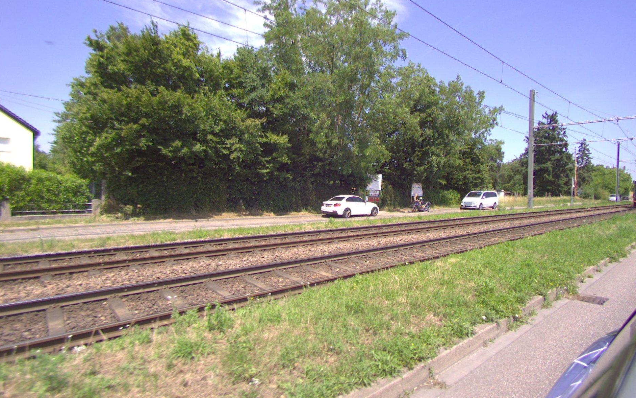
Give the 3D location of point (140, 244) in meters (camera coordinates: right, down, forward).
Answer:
(-4.48, 1.12, 8.42)

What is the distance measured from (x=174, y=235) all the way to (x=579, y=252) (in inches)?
410

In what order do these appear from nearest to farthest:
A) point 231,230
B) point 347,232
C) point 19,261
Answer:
point 19,261 < point 231,230 < point 347,232

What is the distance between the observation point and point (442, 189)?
117 feet

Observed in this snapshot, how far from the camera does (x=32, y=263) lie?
6.96m

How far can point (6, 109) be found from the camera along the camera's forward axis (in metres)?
34.2

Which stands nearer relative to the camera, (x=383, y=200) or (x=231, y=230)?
(x=231, y=230)

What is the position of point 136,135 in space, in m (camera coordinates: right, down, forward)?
(-8.22, -2.78, 15.10)

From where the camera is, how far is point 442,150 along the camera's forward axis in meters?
35.8

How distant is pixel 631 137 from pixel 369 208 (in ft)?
71.6

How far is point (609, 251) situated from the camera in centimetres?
797

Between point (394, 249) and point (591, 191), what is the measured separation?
9134 cm

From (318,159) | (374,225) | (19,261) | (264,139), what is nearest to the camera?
(19,261)

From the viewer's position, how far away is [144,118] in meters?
15.3

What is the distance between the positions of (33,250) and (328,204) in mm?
15346

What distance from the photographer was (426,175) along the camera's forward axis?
30.1m

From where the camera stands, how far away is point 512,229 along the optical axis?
580 inches

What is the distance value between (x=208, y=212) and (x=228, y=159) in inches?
124

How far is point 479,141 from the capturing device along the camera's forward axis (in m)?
37.7

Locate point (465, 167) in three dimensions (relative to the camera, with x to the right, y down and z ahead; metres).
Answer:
(16.66, -3.37, 37.85)

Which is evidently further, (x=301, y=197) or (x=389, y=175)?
(x=389, y=175)

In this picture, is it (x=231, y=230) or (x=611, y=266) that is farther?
(x=231, y=230)

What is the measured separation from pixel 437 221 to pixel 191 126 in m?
13.5
